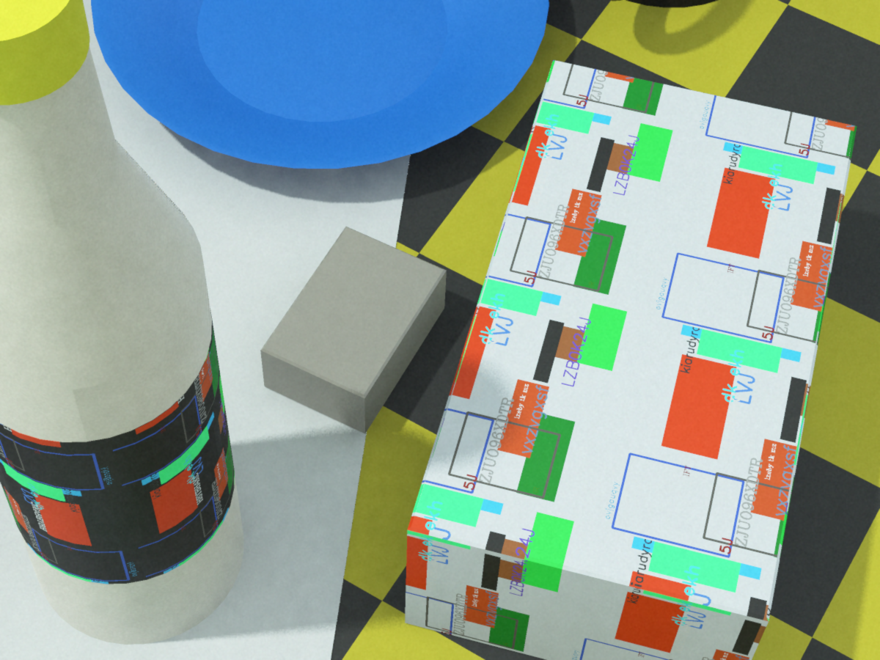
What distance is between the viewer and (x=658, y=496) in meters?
0.459

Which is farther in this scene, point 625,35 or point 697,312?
point 625,35

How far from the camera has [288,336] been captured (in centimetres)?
52.7

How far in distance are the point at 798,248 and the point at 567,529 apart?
0.373ft

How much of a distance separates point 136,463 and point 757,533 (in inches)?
6.27

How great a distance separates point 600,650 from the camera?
18.97 inches

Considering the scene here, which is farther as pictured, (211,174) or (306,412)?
(211,174)

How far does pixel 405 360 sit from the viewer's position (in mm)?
542

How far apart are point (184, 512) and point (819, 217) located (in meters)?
0.201

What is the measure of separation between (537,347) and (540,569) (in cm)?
6.5

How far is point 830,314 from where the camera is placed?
1.851ft

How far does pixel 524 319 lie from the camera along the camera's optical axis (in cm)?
48.8

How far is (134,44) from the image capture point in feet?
1.957

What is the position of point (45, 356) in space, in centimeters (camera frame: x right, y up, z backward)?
(-8.4, -0.6, -37.5)

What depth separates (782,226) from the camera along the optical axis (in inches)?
19.99

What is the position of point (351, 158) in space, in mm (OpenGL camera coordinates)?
(-28, 55, -566)

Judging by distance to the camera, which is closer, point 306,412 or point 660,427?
point 660,427
